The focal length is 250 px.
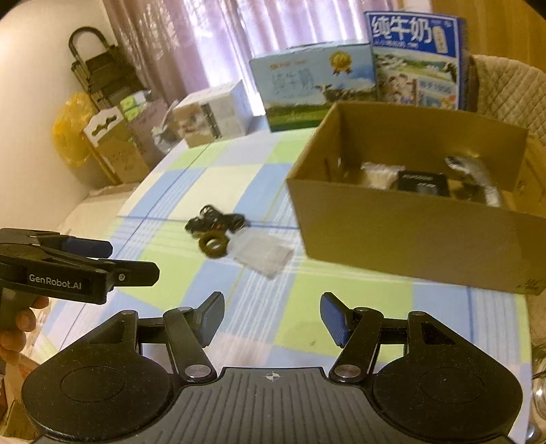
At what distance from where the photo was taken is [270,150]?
563 millimetres

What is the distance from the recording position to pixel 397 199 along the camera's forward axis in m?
0.202

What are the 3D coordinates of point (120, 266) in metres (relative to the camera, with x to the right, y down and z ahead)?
(-0.105, 0.020, 0.153)

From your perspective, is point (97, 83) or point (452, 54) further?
point (97, 83)

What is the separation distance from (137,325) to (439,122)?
42.4cm

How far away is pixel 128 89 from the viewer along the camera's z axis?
1543 mm

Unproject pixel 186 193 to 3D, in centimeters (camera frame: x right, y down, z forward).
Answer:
(-19.0, -9.6, 53.5)

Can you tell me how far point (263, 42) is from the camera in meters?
1.197

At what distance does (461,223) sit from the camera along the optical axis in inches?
7.24

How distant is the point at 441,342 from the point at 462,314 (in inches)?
8.93

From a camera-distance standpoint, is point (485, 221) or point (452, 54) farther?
point (452, 54)

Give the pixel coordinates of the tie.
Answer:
(212, 245)

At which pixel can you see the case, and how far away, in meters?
[264,254], 0.362 meters

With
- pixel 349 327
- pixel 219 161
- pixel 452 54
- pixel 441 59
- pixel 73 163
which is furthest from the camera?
pixel 73 163

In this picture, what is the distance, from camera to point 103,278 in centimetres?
12.6

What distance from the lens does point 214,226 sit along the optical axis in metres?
0.410

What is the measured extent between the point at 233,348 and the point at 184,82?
1.830m

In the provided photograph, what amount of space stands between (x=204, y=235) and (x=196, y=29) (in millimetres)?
1584

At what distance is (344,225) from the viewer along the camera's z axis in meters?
0.257

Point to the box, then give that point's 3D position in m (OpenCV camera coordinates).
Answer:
(410, 236), at (0.135, -0.001, 0.226)
